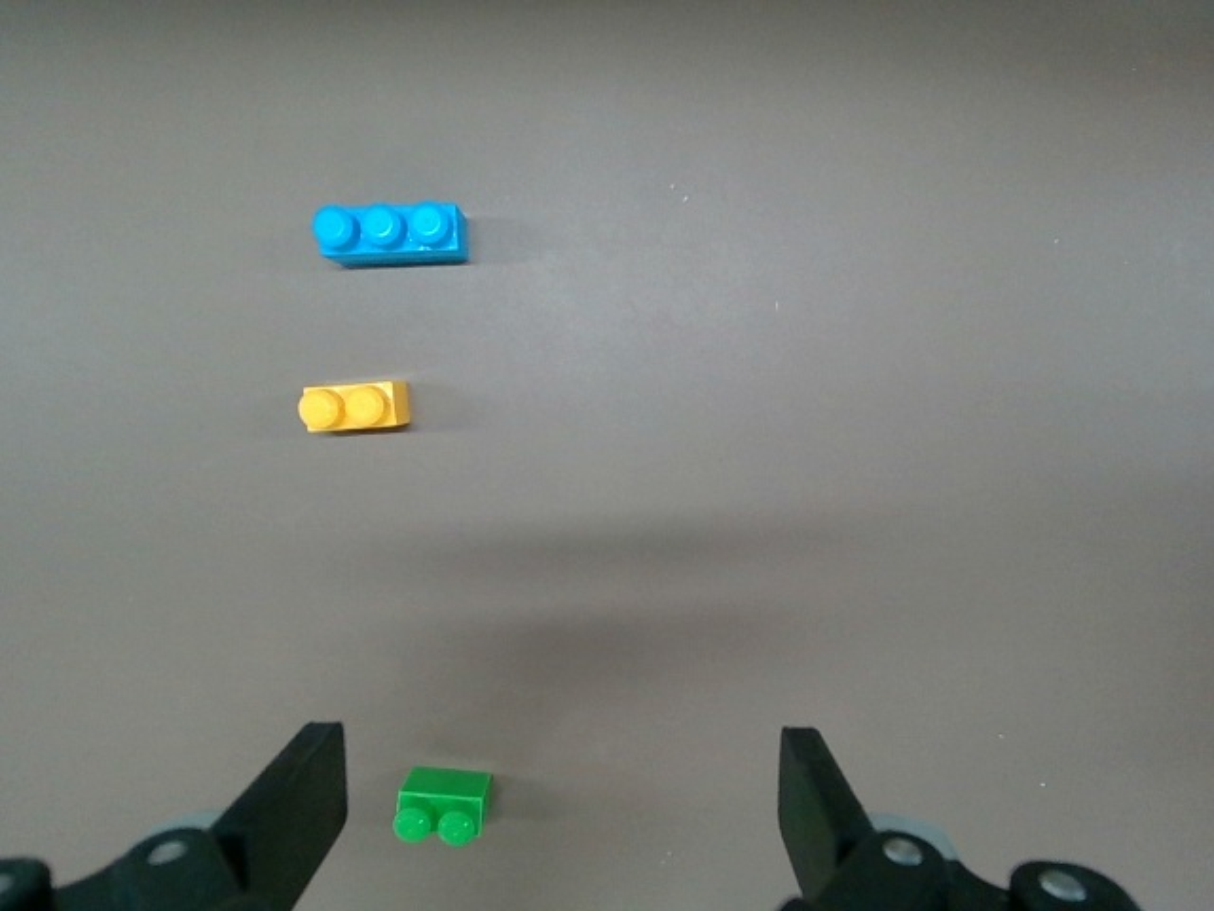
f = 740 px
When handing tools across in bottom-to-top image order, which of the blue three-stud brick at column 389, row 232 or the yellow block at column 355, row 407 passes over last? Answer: the blue three-stud brick
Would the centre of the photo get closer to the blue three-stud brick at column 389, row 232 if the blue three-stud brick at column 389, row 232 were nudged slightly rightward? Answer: yes
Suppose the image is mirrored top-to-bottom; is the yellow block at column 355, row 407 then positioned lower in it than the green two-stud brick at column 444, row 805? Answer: yes
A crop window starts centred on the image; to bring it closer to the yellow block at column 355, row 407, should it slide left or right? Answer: left
